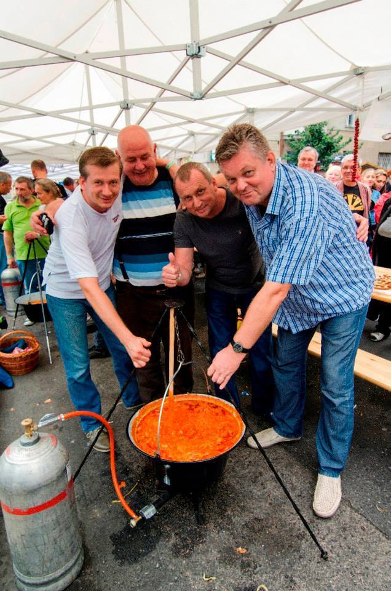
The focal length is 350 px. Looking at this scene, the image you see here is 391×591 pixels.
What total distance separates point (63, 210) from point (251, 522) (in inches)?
88.2

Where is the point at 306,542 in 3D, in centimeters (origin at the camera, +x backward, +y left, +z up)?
(-199, -62, -138)

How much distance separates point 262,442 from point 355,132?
3.78 m

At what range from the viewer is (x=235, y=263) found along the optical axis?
2494 millimetres

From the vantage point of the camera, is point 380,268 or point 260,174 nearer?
point 260,174

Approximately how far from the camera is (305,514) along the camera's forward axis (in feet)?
7.07

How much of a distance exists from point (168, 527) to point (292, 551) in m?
0.72

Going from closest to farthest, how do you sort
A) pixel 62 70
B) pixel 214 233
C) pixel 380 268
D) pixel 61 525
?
pixel 61 525, pixel 214 233, pixel 380 268, pixel 62 70

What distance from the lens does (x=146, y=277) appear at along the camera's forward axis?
272 centimetres

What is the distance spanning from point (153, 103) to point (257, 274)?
5.33 metres

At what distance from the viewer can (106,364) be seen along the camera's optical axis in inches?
167

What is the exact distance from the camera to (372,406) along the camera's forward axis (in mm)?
3209

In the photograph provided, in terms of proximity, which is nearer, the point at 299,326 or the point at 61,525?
the point at 61,525

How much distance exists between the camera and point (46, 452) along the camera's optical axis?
1.61 meters

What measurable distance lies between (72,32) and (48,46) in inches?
75.5

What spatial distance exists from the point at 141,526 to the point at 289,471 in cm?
106

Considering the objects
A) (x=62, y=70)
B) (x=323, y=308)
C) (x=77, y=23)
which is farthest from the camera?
(x=62, y=70)

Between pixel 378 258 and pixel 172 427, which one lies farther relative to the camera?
pixel 378 258

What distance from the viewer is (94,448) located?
279 centimetres

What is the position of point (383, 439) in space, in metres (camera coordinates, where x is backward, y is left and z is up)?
(-2.78, -1.48, -1.13)

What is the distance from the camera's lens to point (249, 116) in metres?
7.61

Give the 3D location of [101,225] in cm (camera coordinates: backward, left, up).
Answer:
(-239, 64, 47)

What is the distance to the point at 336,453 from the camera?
87.0 inches
